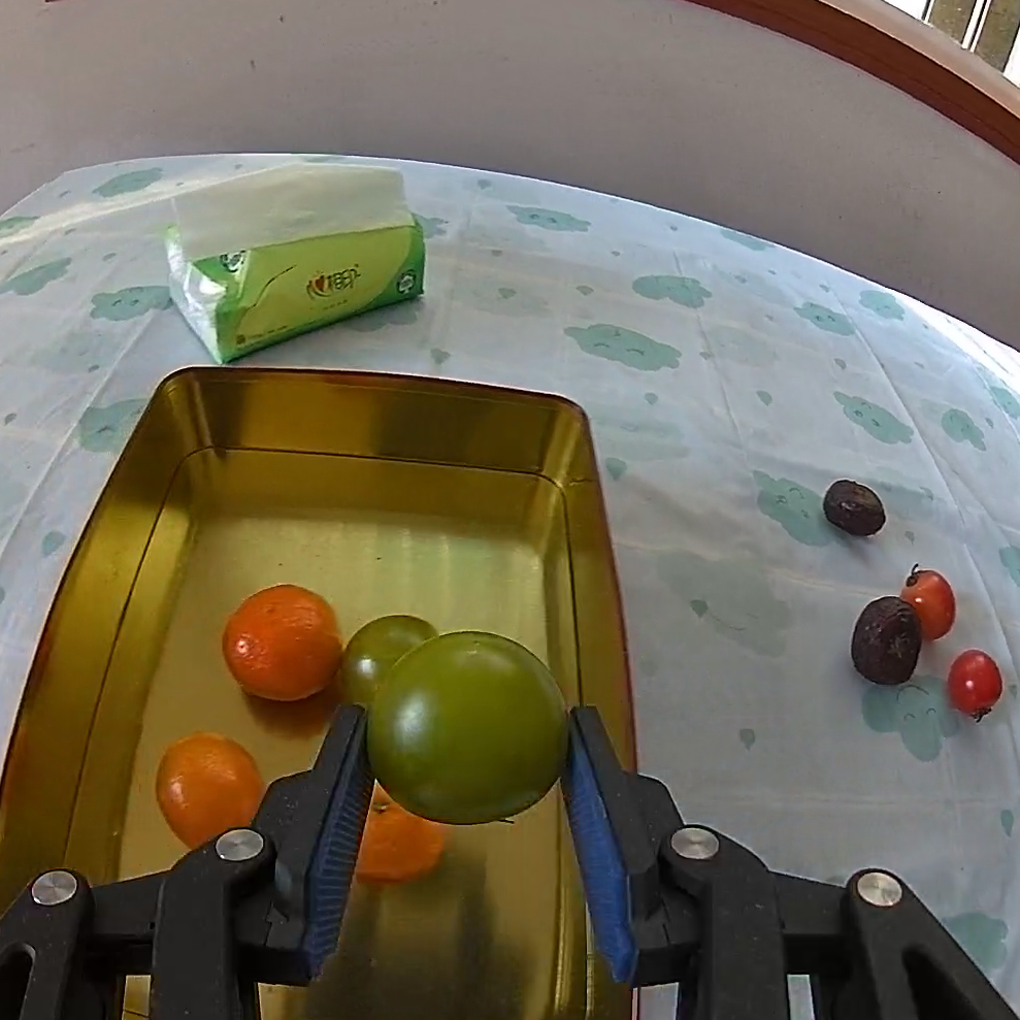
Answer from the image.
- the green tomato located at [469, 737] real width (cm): 3.4
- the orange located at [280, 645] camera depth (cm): 19.3
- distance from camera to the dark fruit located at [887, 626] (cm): 23.3
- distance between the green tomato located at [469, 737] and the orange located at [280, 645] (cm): 11.0
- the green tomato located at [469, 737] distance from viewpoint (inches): 4.0
